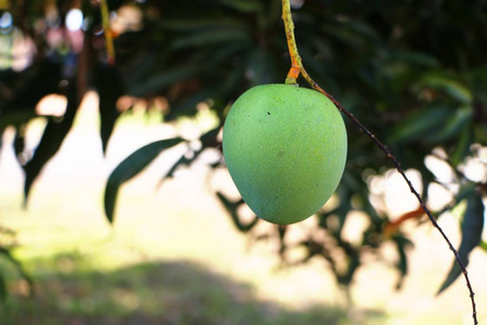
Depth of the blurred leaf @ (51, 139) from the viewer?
919 millimeters

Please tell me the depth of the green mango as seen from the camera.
564 millimeters

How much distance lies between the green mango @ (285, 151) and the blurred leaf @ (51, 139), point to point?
428 millimeters

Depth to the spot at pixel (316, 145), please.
571 millimeters

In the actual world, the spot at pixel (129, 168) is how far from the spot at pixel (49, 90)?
230 millimeters

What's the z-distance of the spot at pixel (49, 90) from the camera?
1009 millimeters

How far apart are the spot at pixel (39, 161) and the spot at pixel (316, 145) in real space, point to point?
438 millimeters

